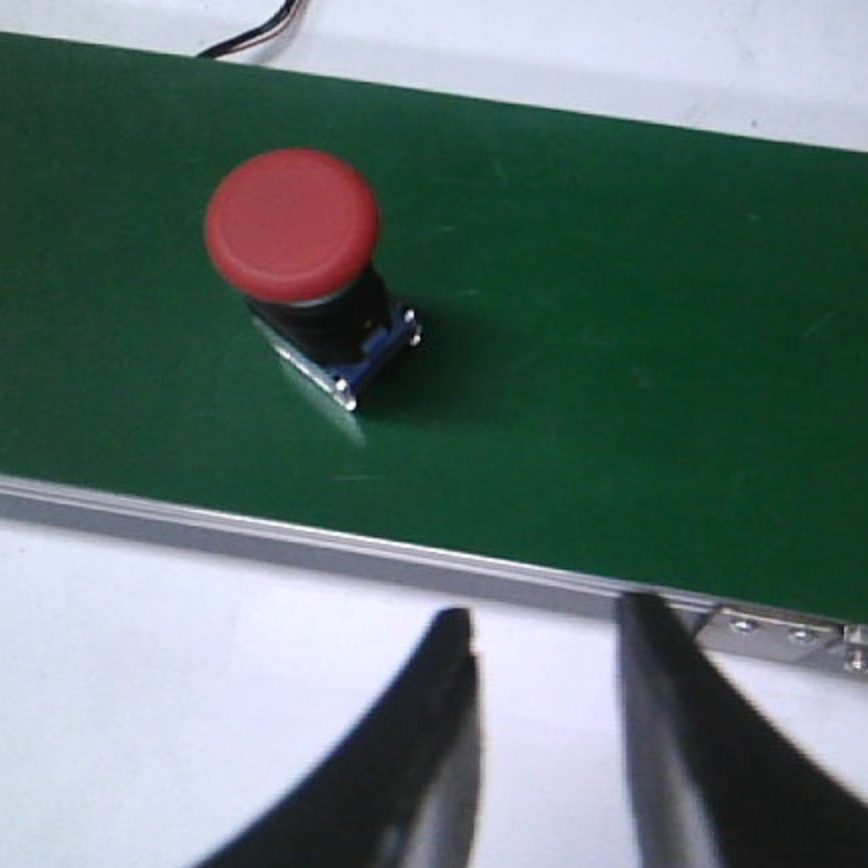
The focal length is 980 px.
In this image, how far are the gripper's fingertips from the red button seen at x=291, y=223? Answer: About 126 mm straight-line.
